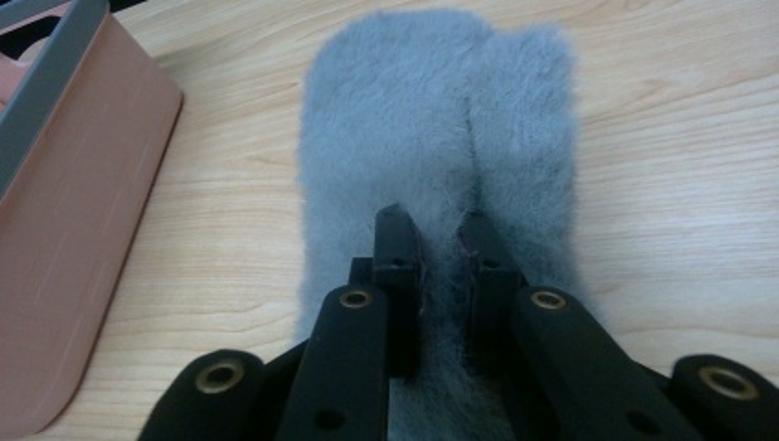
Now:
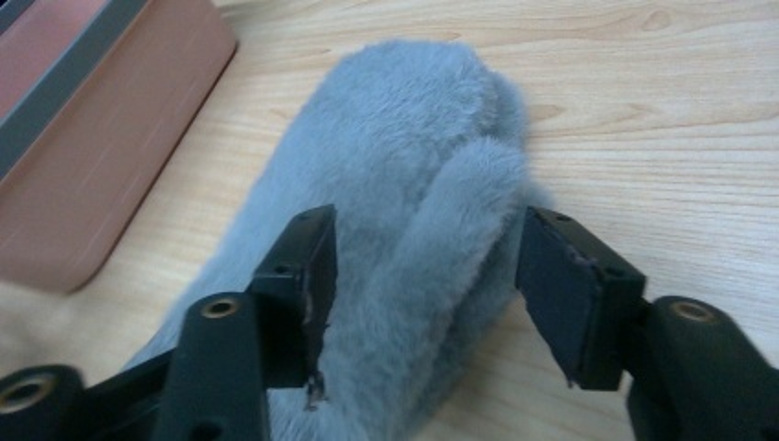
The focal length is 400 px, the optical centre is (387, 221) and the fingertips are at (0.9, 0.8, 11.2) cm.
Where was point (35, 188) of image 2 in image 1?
out of view
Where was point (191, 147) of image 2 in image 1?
[160, 218]
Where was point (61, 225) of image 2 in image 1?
[21, 347]
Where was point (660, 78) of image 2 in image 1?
[662, 51]
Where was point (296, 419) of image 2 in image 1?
out of view
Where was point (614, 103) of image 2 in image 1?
[628, 83]
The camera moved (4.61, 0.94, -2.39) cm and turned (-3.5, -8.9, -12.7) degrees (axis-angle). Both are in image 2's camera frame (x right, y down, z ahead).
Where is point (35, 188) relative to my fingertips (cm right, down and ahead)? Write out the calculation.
Same point in image 1: out of view, so can't triangulate
Depth by eye ≈ 21.7 cm
Right of the camera ≈ -19.3 cm
Down from the camera ≈ -1.8 cm
From the fingertips = (right, down, depth) - fingertips = (-19.3, -1.8, 21.7) - (0.9, 0.8, 11.2) = (-20.2, -2.6, 10.5) cm
Between the fingers? no
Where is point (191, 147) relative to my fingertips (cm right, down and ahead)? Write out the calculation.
Same point in image 1: (160, 218)
Lens distortion: small
Without the rotation = (160, 218) rotated by (3.5, 8.9, 12.7) degrees = (243, 155)
Disparity in x = 243 - 191 = 52 px
Pixels from centre = 243 - 387 = -144 px
Depth = (focal length * move right - pixels from centre * move ahead) / disparity = (400 * 4.61 - (-144) * (-2.39)) / 52 = (1844 - 344.16) / 52 = 1499.84 / 52 = 28.8 cm
Right of the camera = (x - centre x) * depth / focal length = (191 - 387) * 28.8 / 400 = -14.1 cm
Down from the camera = (y - centre y) * depth / focal length = (147 - 221) * 28.8 / 400 = -5.3 cm
From the fingertips = (right, down, depth) - fingertips = (-14.1, -5.3, 28.8) - (0.9, 0.8, 11.2) = (-15.0, -6.1, 17.6) cm
Between the fingers? no
